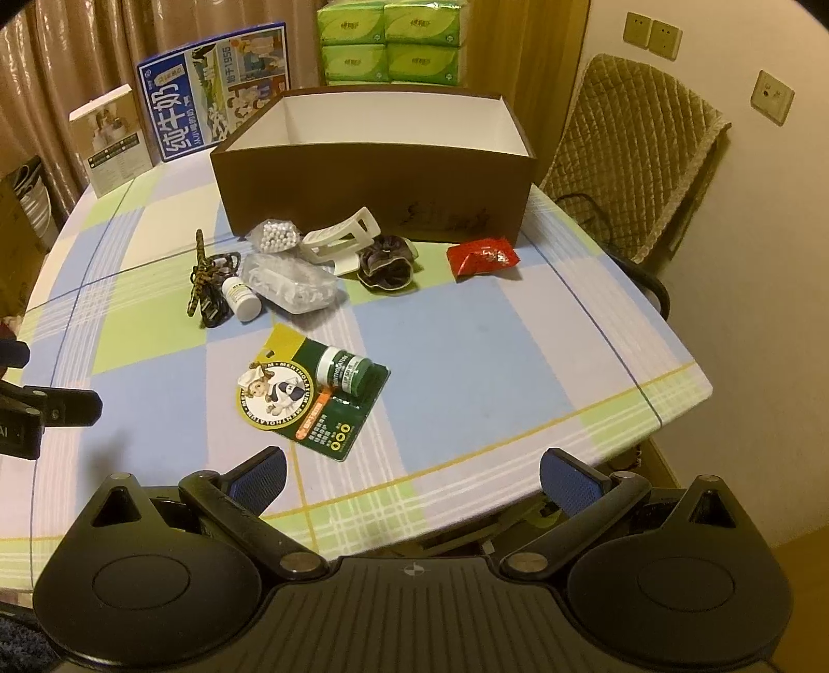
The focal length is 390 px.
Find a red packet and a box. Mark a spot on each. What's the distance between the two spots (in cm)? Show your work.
Red packet: at (485, 255), depth ~ 37.4 cm
Box: at (441, 164), depth ~ 34.2 cm
Offset across the image ~ 9.6 cm
Depth offset = 37.4 - 34.2 = 3.2 cm
Distance = sqrt(offset across the image**2 + depth offset**2) = sqrt(9.6**2 + 3.2**2) = 10.1 cm
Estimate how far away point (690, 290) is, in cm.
75.2
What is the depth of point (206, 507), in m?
0.070
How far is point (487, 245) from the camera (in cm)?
37.7
